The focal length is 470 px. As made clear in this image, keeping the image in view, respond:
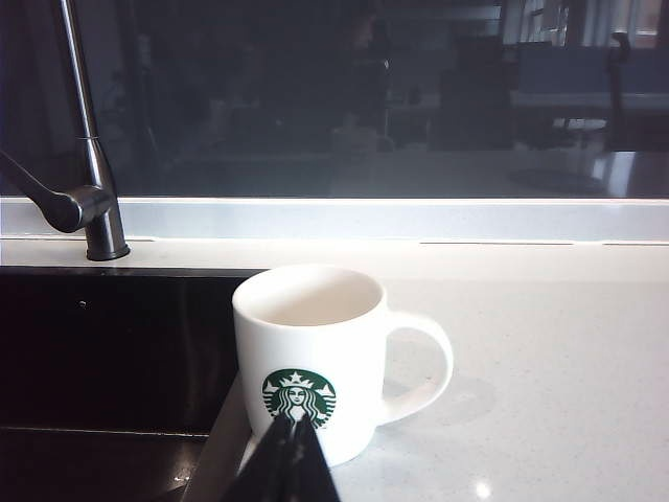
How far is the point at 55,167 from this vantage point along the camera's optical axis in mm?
631

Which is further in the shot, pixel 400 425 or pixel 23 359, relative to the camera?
pixel 23 359

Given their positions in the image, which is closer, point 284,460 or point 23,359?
point 284,460

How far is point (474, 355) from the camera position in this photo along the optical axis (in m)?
0.367

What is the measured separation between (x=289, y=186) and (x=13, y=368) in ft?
1.150

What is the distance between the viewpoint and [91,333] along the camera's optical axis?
0.468 meters

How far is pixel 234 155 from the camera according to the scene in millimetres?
608

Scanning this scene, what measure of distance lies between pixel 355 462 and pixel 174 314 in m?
0.274

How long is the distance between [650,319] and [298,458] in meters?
0.432

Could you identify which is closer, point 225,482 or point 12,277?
point 225,482

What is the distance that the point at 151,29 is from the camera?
563 millimetres

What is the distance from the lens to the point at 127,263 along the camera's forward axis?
0.558m

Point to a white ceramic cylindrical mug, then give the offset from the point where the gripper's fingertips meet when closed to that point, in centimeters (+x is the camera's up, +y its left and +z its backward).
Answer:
(315, 357), offset (-1.5, 0.3, -13.3)

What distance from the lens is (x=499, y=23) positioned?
0.533 meters

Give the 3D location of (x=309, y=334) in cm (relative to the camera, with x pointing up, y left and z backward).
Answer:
(-4.0, 1.4, -22.4)

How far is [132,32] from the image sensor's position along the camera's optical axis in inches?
22.28

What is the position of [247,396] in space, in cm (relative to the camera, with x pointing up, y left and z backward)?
(-8.2, 5.2, -26.5)

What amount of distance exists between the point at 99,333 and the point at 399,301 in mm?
293
